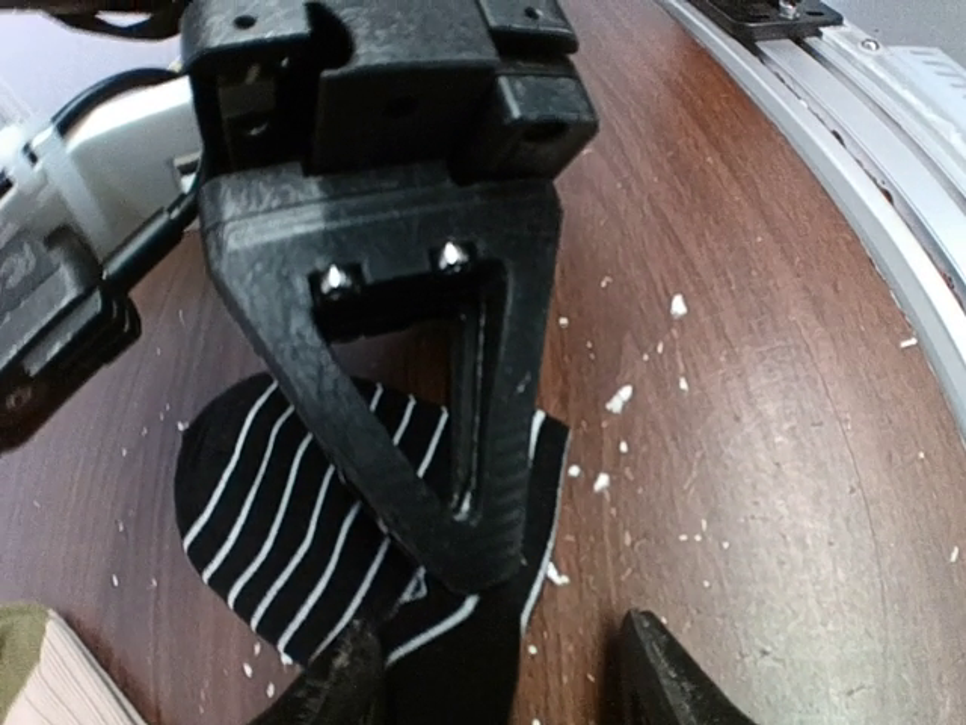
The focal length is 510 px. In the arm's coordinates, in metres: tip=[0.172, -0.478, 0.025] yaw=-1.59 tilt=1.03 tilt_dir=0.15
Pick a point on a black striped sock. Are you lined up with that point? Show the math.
Black striped sock: at (279, 536)
Spot straight below the gripper: (501, 636)
Gap right in the image ≈ -0.067 m
Gap up in the image ≈ 0.026 m
Image right, in the arm's axes = (cos(yaw), sin(yaw)) = (cos(-1.59), sin(-1.59)) = (-0.019, -1.000)
Image up, in the arm's axes = (-sin(yaw), cos(yaw)) = (1.000, -0.019)
Move = gap right · image right + gap up · image up = -0.067 · (-0.019, -1.000) + 0.026 · (1.000, -0.019) = (0.027, 0.067) m
Goal = tip + move = (0.172, -0.478) + (0.027, 0.067) = (0.199, -0.411) m
Distance to move = √(0.027² + 0.067²) = 0.072 m
Lined up (within 0.02 m)? 0.072 ≥ 0.02, so no
